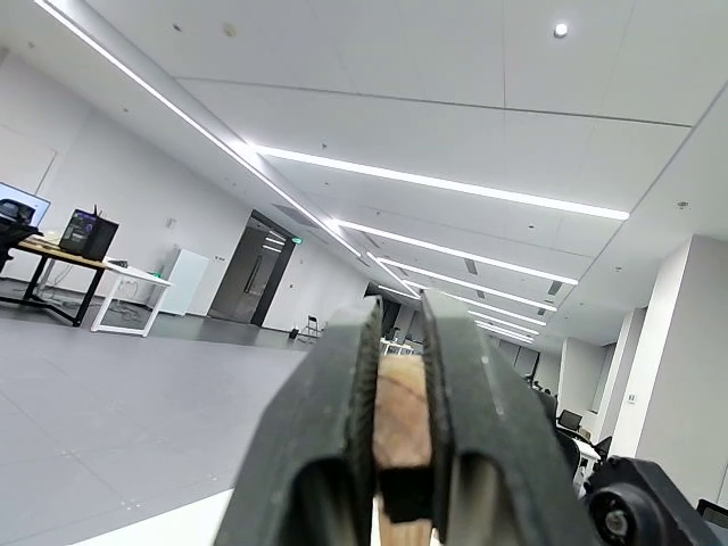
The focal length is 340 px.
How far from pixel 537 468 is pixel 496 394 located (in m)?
0.013

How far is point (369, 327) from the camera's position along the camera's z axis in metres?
0.079

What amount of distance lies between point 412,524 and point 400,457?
0.016 meters

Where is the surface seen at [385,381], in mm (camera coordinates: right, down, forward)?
(2, 21, 78)

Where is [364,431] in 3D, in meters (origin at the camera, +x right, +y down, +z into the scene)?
(-0.002, 0.025, 0.061)

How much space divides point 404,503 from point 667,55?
2149 mm

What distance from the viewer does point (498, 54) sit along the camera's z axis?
173.4cm

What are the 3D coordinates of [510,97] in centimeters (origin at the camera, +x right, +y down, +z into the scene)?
(74.8, -108.8, 194.1)

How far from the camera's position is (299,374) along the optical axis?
0.210 ft

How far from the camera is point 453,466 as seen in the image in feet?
0.170

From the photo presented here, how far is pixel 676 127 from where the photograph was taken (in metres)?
1.757

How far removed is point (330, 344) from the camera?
7.0 centimetres

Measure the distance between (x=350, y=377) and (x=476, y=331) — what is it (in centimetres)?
2.7

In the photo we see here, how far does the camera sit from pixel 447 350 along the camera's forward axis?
2.56 inches

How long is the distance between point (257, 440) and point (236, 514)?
0.034 feet

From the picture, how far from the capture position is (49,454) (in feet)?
4.850

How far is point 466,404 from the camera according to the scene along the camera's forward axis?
55mm

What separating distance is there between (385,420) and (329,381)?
1.8cm
